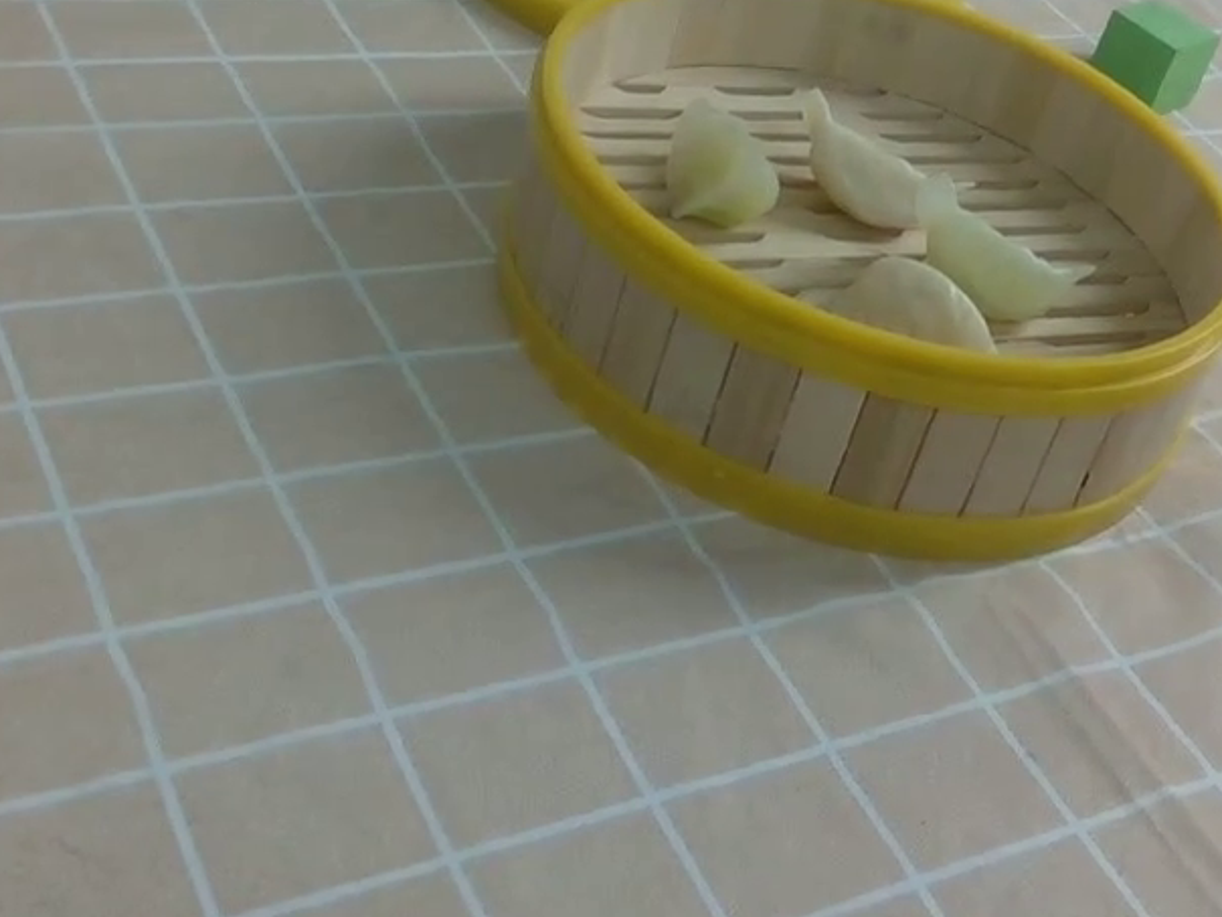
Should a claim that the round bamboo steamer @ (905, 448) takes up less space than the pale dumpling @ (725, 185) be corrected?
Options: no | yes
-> yes
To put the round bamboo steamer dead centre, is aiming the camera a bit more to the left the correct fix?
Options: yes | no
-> no
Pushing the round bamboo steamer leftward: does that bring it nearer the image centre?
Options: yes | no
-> yes
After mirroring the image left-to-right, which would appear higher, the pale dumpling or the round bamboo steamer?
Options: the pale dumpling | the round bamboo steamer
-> the pale dumpling
